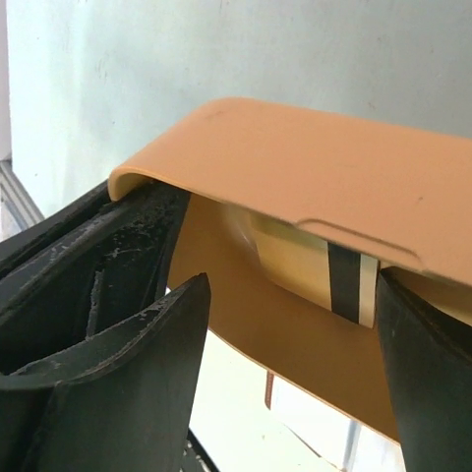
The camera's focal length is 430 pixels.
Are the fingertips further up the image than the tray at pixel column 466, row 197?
no
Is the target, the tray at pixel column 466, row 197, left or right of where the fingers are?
right
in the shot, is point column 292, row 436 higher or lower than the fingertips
lower
